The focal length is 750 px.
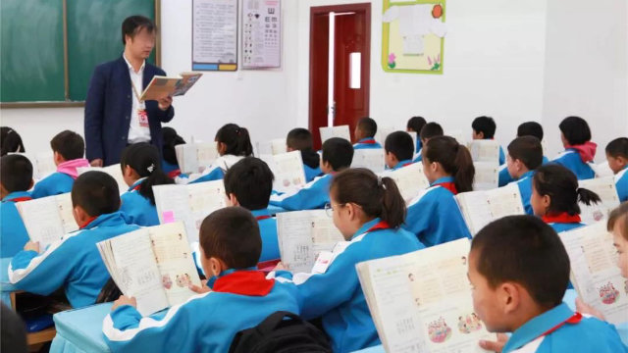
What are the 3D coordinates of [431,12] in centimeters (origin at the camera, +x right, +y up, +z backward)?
(123, 173, -793)

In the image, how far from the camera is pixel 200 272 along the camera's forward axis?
265cm

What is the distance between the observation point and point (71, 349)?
2127 millimetres

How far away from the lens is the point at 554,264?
1.39m

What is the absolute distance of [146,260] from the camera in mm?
2180

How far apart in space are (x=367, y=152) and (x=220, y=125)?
343 centimetres

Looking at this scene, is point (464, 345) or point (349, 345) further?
point (349, 345)

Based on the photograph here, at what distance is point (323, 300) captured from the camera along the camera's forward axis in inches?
87.7

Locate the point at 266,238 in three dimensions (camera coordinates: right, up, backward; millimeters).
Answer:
(-180, -235, -2850)

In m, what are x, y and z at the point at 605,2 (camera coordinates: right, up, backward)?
(2.61, 1.56, -6.74)

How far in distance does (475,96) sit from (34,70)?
13.9 ft

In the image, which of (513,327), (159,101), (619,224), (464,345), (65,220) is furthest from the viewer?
(159,101)

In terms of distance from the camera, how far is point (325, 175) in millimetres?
4621

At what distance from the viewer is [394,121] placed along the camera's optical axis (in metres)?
8.40

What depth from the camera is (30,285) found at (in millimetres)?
2609

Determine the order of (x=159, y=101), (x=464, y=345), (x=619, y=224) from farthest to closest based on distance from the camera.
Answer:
(x=159, y=101), (x=619, y=224), (x=464, y=345)

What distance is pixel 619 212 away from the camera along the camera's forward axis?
211 cm

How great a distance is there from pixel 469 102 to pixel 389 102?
107cm

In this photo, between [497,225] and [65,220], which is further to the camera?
[65,220]

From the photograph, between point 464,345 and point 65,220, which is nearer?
point 464,345

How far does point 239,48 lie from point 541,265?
7.54 m

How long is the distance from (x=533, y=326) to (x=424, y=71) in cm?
687

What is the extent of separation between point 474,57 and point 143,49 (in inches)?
162
